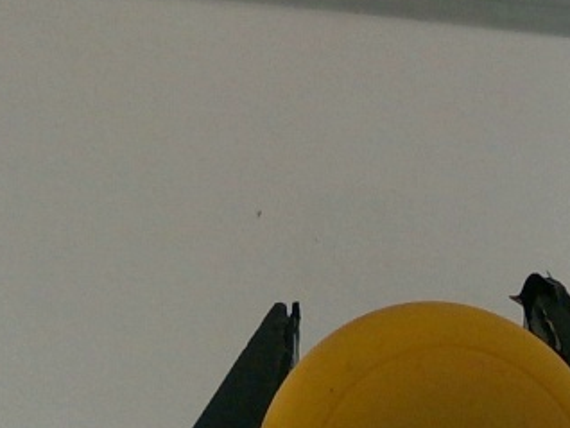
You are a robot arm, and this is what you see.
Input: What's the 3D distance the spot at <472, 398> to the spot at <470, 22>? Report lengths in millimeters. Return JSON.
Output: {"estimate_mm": 789}
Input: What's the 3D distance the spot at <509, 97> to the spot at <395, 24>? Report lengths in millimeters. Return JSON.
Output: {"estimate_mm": 156}
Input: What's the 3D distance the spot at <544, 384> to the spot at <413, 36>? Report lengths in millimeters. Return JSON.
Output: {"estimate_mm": 772}
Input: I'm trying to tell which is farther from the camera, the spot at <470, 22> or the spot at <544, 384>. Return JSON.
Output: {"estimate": "spot at <470, 22>"}
